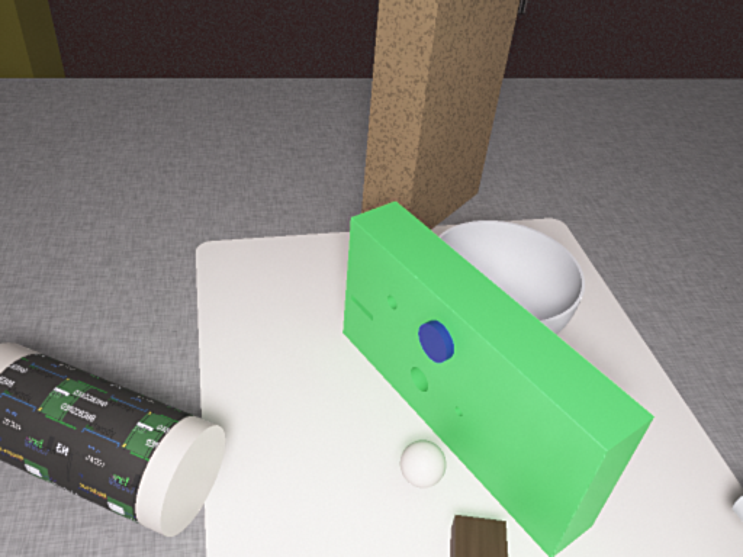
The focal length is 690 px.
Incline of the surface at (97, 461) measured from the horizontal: 46 degrees
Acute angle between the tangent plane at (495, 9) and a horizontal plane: 90 degrees
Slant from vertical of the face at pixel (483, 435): 0 degrees
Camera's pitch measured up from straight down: 48 degrees
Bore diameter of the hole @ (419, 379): 1.8 cm
